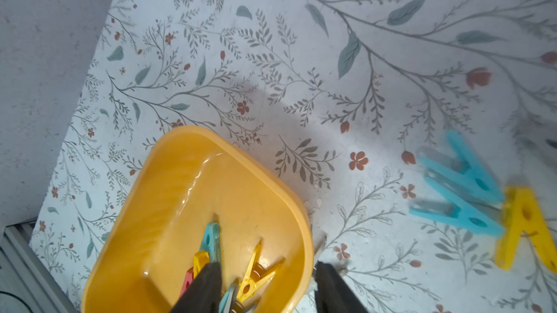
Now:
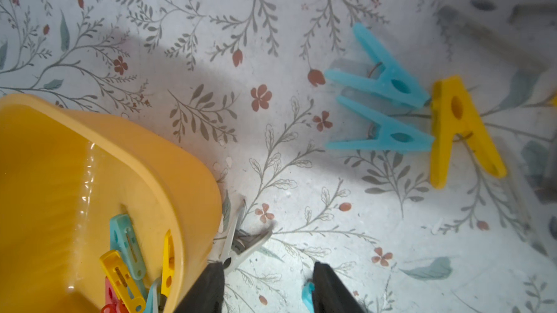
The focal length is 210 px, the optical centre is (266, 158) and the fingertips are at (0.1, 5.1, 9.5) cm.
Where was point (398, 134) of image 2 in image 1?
[475, 219]
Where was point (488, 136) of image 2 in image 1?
[550, 239]
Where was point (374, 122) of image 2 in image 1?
[455, 204]
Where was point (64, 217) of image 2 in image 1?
[164, 213]
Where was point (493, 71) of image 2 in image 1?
out of view
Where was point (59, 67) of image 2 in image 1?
[189, 96]
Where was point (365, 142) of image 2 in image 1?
[444, 217]
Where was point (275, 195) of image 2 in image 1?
[354, 239]
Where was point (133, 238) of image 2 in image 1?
[218, 244]
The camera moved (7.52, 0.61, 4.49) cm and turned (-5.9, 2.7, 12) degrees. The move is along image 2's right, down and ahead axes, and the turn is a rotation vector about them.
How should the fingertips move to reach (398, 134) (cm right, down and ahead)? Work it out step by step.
Match in image 1: (475, 219)
Lens distortion: small
With the camera's turn undone = (475, 219) rotated by (5.9, -2.7, -12) degrees = (459, 153)
Shift in x = 459 - 398 = 61 px
Pixels from centre = 459 - 266 = 193 px
Depth = (focal length · move right - pixels from centre · move ahead) / shift = (210 · 7.52 - 193 · 4.49) / 61 = (1579.2 - 866.57) / 61 = 712.63 / 61 = 11.7 cm
Right of the camera = (x - centre x) · depth / focal length = (398 - 266) · 11.7 / 210 = 7.4 cm
Down from the camera = (y - centre y) · depth / focal length = (134 - 158) · 11.7 / 210 = -1.3 cm
Offset = (right, down, depth) - fingertips = (7.4, -1.3, 11.7) - (0.1, 5.1, 9.5) = (7.3, -6.4, 2.2) cm
Would the fingertips close on that exact spot? no
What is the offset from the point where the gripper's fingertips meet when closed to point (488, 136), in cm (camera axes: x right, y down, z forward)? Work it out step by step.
Match in image 1: (550, 239)
Lens distortion: small
With the camera's turn undone = (550, 239) rotated by (5.9, -2.7, -12) degrees = (526, 157)
Shift in x = 526 - 488 = 38 px
Pixels from centre = 526 - 266 = 260 px
Depth = (focal length · move right - pixels from centre · move ahead) / shift = (210 · 7.52 - 260 · 4.49) / 38 = (1579.2 - 1167.4) / 38 = 411.8 / 38 = 10.8 cm
Right of the camera ≈ 11.5 cm
Down from the camera ≈ -1.0 cm
Offset = (right, down, depth) - fingertips = (11.5, -1.0, 10.8) - (0.1, 5.1, 9.5) = (11.4, -6.1, 1.3) cm
Would the fingertips close on that exact spot? no
